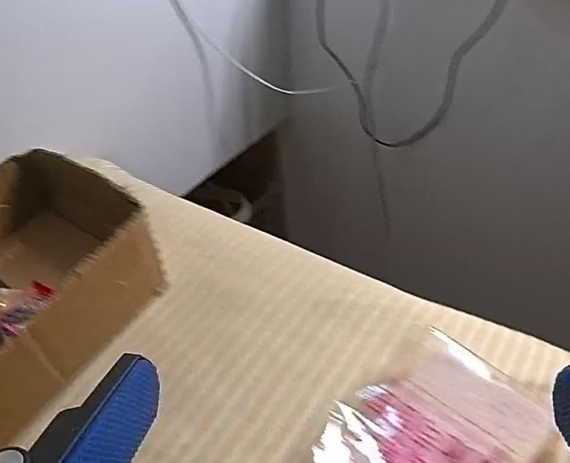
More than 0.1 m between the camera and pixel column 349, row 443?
Yes.
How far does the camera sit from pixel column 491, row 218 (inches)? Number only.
23.3
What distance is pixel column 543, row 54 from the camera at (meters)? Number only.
0.433
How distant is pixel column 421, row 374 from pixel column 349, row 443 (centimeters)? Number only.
4.7
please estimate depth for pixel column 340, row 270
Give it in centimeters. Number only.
31.0
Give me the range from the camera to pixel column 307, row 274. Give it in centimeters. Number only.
30.8
